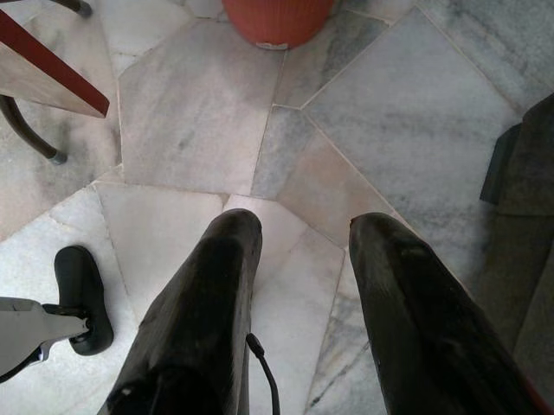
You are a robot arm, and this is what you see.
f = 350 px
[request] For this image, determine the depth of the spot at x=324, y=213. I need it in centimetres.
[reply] 63.9 cm.
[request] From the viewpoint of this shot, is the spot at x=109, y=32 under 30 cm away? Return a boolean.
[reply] False
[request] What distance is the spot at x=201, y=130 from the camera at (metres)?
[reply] 0.643 m.
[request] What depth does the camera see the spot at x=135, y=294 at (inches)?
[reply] 24.8 in.
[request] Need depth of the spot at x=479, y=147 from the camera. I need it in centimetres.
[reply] 64.5 cm.
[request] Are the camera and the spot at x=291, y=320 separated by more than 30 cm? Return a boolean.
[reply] True
